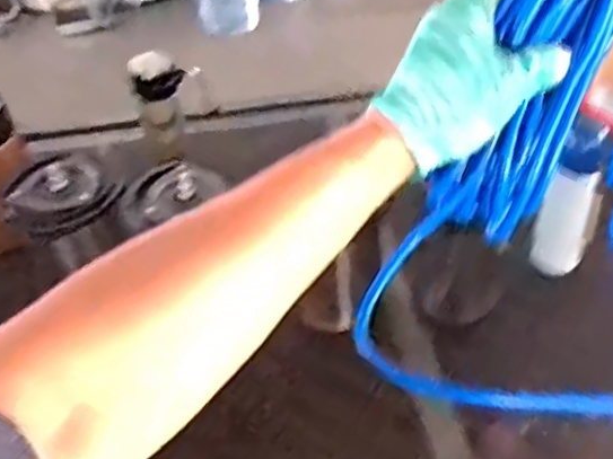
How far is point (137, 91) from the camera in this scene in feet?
3.48

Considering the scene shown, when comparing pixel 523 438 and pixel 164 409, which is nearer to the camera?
pixel 164 409

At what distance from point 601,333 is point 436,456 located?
0.981 ft

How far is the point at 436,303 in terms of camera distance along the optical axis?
0.94 metres

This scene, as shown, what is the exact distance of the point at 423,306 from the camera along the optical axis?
937 mm

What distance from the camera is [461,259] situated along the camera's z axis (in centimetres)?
92.1

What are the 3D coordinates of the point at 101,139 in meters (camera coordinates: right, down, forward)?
(-0.312, -0.142, 1.120)

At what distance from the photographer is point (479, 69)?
15.60 inches

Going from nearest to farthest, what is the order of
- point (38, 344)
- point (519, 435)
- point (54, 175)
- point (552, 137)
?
point (38, 344)
point (552, 137)
point (519, 435)
point (54, 175)

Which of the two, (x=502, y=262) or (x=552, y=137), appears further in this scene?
(x=502, y=262)

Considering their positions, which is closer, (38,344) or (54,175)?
(38,344)

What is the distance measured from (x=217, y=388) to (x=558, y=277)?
65.8cm

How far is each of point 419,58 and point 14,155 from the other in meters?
0.84

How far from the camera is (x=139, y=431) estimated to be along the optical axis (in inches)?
14.85

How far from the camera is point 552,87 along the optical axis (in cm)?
42.0

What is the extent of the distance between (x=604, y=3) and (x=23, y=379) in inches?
14.95

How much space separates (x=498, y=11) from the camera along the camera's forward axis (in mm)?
415

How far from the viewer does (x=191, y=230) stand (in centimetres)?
39.2

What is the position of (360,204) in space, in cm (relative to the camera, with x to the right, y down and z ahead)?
(3.3, -1.5, 41.7)

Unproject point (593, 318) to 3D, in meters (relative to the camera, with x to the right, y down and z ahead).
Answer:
(0.389, 0.121, 0.916)

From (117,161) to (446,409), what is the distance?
25.92 inches

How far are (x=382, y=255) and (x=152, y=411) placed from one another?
61.3 cm

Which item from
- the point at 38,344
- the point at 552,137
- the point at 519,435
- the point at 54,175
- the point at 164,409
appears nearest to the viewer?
the point at 38,344
